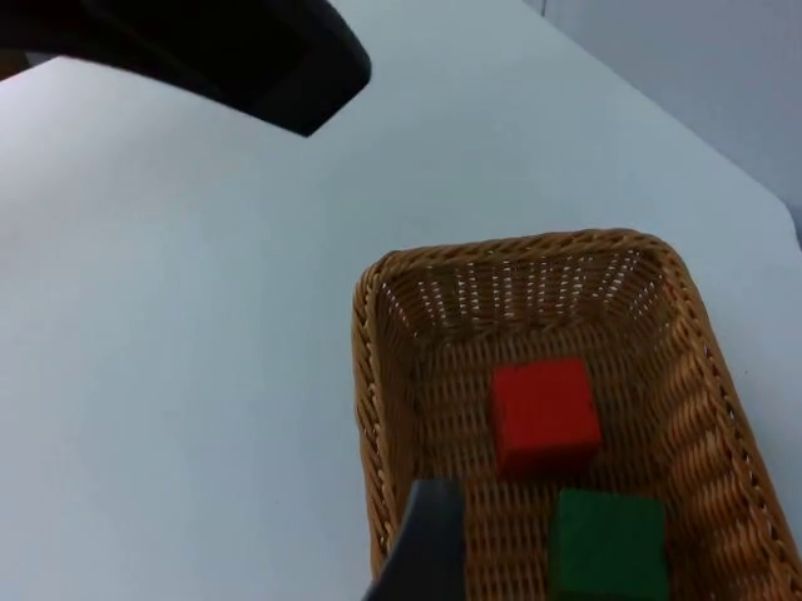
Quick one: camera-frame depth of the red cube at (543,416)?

Around 395 mm.

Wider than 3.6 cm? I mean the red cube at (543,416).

yes

